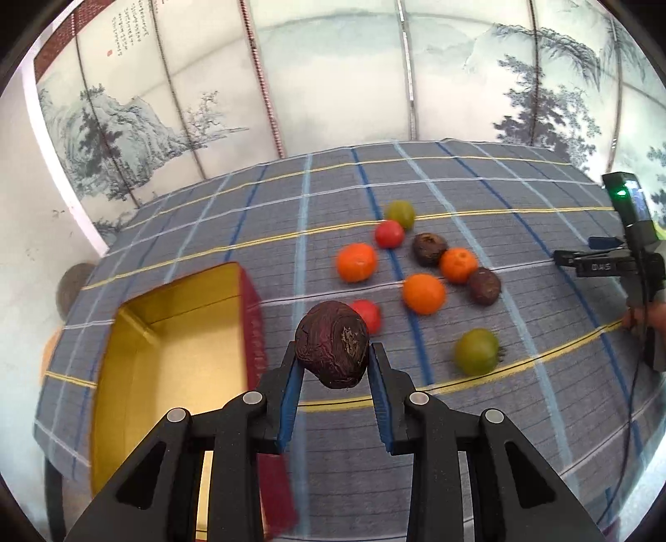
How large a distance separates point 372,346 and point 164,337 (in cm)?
25.4

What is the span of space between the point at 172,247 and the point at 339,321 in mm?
402

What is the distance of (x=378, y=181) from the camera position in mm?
403

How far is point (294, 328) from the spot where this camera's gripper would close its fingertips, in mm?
108

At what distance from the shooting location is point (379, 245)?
28.1 cm

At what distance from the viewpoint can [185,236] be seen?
0.40m

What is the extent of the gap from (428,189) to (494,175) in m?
0.16

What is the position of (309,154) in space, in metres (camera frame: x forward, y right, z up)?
(0.561, -0.058, 0.307)

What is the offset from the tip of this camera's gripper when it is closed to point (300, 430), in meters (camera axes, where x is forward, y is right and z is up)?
(0.036, -0.025, -0.076)

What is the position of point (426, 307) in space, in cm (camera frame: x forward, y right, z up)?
(20.3, 7.7, -2.1)

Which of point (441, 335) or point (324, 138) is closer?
point (441, 335)

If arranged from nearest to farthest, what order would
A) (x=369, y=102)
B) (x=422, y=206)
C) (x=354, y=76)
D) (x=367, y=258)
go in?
(x=367, y=258)
(x=422, y=206)
(x=354, y=76)
(x=369, y=102)

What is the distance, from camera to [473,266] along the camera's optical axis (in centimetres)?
21.8

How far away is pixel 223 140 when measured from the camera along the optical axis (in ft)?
2.88

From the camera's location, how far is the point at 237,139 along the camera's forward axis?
855 millimetres

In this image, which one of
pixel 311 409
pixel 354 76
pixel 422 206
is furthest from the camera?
pixel 354 76

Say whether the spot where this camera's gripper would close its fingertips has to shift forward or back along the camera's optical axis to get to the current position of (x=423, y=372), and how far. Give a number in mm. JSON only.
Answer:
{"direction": "forward", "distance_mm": 52}

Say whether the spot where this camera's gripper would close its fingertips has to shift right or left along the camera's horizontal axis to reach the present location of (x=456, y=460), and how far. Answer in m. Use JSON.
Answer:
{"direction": "right", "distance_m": 0.031}

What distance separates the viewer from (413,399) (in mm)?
74

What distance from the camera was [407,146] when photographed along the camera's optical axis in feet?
1.70

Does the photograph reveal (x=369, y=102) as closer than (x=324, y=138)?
Yes

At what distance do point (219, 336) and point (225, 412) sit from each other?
0.622 feet

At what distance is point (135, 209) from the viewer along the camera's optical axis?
44.03 inches

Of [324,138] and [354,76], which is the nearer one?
[354,76]

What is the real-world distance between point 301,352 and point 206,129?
114.4cm

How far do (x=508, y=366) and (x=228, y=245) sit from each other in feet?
1.20

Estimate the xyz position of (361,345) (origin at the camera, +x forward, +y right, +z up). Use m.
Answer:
(0.109, 0.012, -0.028)
